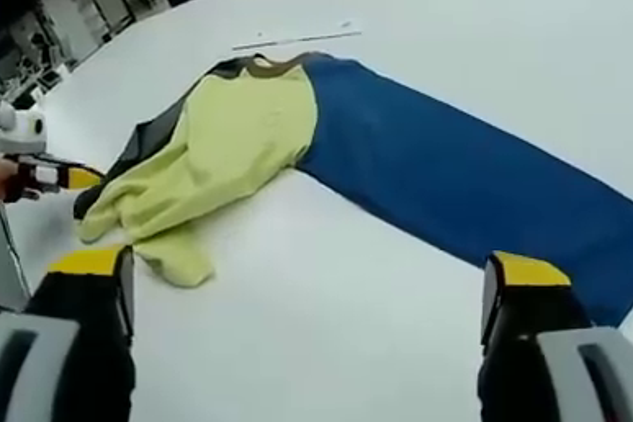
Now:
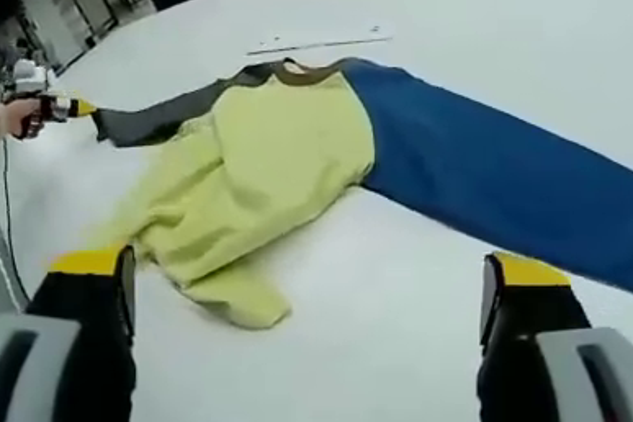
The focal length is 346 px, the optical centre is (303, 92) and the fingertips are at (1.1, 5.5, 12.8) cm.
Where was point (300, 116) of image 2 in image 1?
[256, 104]
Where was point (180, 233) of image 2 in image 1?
[141, 201]
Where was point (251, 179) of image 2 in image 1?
[201, 158]
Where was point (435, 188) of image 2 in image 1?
[364, 175]
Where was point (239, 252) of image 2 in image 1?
[180, 219]
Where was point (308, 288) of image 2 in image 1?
[233, 254]
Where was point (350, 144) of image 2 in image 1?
[292, 130]
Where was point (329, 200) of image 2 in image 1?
[265, 179]
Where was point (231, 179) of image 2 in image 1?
[189, 158]
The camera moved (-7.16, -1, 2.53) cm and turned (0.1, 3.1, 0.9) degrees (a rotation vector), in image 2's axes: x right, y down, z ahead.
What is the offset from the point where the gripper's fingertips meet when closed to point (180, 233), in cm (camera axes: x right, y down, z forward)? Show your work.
In image 1: (141, 201)
Lens distortion: too large to triangulate
Depth ≈ 27.8 cm
Right of the camera ≈ -11.0 cm
Down from the camera ≈ 12.6 cm
Offset = (right, down, depth) − fingertips = (-11.0, 12.6, 27.8) − (1.1, 5.5, 12.8) = (-12.1, 7.1, 15.0) cm
Between the fingers? no
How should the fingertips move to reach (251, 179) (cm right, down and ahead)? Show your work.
In image 1: (201, 158)
Lens distortion: small
Without the rotation = (201, 158) rotated by (-0.1, -3.1, -0.9) degrees = (181, 162)
Parallax in x = 181 − 251 = -70 px
Pixels from centre = 181 − 303 = -122 px
Depth = (focal length × move right − pixels from centre × move ahead) / parallax = (346 × (-7.16) − (-122) × 2.53) / (-70) = (-2477.36 − (-308.66)) / (-70) = -2168.7 / (-70) = 31.0 cm
Right of the camera ≈ -4.8 cm
Down from the camera ≈ 8.0 cm
Offset = (right, down, depth) − fingertips = (-4.8, 8.0, 31.0) − (1.1, 5.5, 12.8) = (-5.9, 2.5, 18.2) cm
Between the fingers? no
